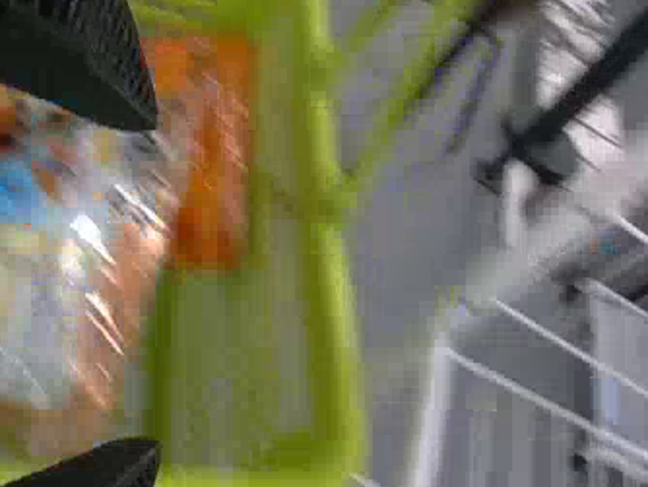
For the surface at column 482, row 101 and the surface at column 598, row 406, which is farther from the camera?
surface at column 482, row 101
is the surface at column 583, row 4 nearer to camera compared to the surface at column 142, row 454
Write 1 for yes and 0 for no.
0
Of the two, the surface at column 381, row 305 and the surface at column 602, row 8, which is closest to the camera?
surface at column 381, row 305
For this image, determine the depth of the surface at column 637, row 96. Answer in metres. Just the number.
3.10
